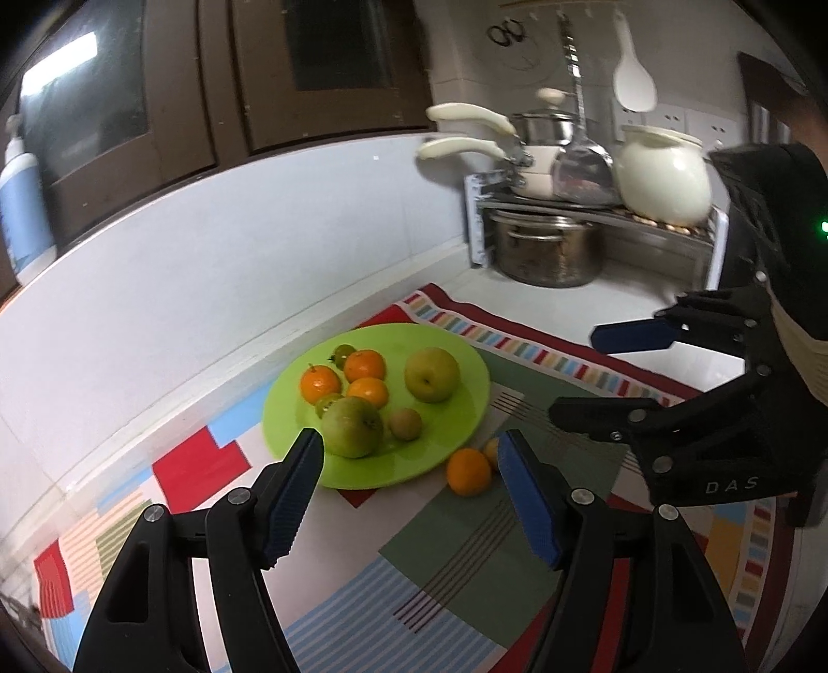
[INFO] the small brown round fruit @ x=403, y=424 width: 0.027 meters
[INFO] the green plate @ x=449, y=421 depth value: 0.261 meters
[INFO] the large yellow-green apple @ x=432, y=370 aperture needed: 0.048 meters
[INFO] depth order the steel pot @ x=547, y=251 vs the large yellow-green apple @ x=432, y=370 - farther: The steel pot
